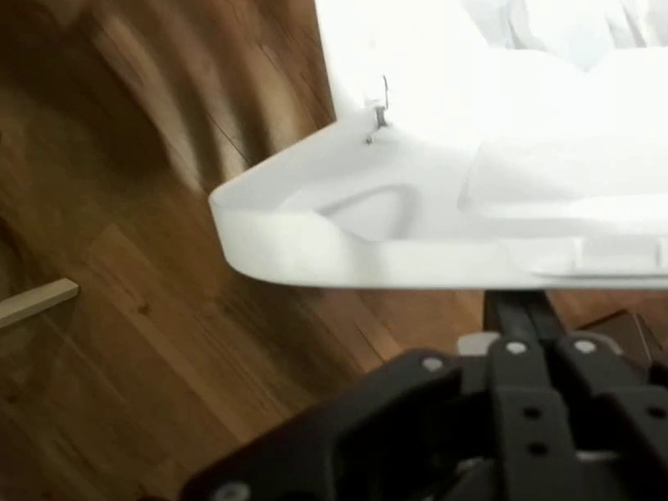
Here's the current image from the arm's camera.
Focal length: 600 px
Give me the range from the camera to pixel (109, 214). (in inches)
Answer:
Roughly 47.8 in.
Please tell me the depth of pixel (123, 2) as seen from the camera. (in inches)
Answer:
41.9 in or so.
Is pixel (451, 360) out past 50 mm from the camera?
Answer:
yes
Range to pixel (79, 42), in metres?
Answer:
About 1.113 m.
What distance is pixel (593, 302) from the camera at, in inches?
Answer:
That's 38.3 in.
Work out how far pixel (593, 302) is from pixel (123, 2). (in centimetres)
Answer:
Roughly 93.4 cm.
